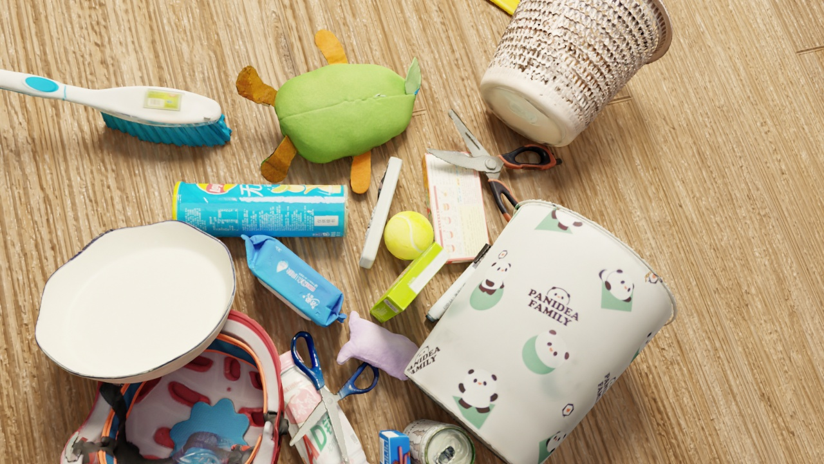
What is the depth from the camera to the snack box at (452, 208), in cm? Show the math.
Opposite edges: (430, 154), (449, 264)
True size across the line of sight ≈ 15.5 cm
Apparent size = √((449 − 430)² + (264 − 154)²) = 112 px
Focal length ≈ 590 px
Distance from the camera = focal length × true size ÷ apparent size = 590 × 15.5 ÷ 112 = 81.7 cm
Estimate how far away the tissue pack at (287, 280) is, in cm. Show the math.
Opposite edges: (240, 236), (344, 320)
True size across the line of sight ≈ 16.4 cm
Apparent size = √((344 − 240)² + (320 − 236)²) = 134 px
Distance from the camera = focal length × true size ÷ apparent size = 590 × 16.4 ÷ 134 = 72.2 cm
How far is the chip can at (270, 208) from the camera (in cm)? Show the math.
Opposite edges: (171, 208), (346, 212)
True size across the line of sight ≈ 22.3 cm
Apparent size = √((346 − 171)² + (212 − 208)²) = 175 px
Distance from the camera = focal length × true size ÷ apparent size = 590 × 22.3 ÷ 175 = 75.2 cm
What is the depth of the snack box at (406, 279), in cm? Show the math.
Opposite edges: (441, 246), (377, 320)
True size across the line of sight ≈ 11.9 cm
Apparent size = √((441 − 377)² + (320 − 246)²) = 98 px
Distance from the camera = focal length × true size ÷ apparent size = 590 × 11.9 ÷ 98 = 71.6 cm
